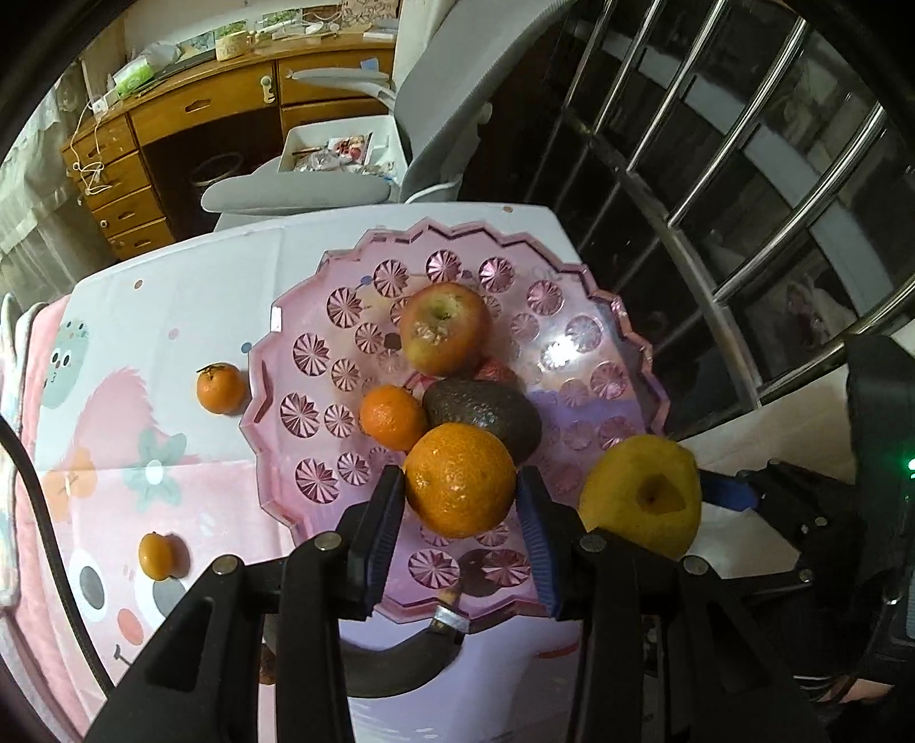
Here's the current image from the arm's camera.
1. If the avocado @ column 484, row 403 had to go to where the pink dish @ column 564, row 334 is, what would the move be in the camera's left/right, up/down and forward/back directions?
[1] 7.0 centimetres to the left, 5.3 centimetres down, 5.6 centimetres forward [2] 7.0 centimetres to the right, 5.3 centimetres down, 5.6 centimetres forward [3] 7.0 centimetres to the right, 5.3 centimetres up, 5.6 centimetres forward [4] 7.0 centimetres to the left, 5.3 centimetres up, 5.6 centimetres forward
[3]
2. Would a 3 centimetres gap between the fingers be too small for the apple @ column 446, row 323?
[1] Yes [2] No
[1]
3. Tell me whether the yellow fruit @ column 643, row 494 is left or right of the apple @ column 446, row 323 in the image.
[1] left [2] right
[2]
4. What depth direction, closer to the camera or farther from it, takes the avocado @ column 484, row 403 to the yellow fruit @ column 643, row 494?
[1] farther [2] closer
[2]
5. How does the yellow fruit @ column 643, row 494 compare with the apple @ column 446, row 323 in distance from the camera? Choose farther or closer.
[1] farther [2] closer
[2]
6. In this photo, which way must the yellow fruit @ column 643, row 494 travel vertically to reach the pink dish @ column 564, row 334: up or down?
[1] down [2] up
[2]
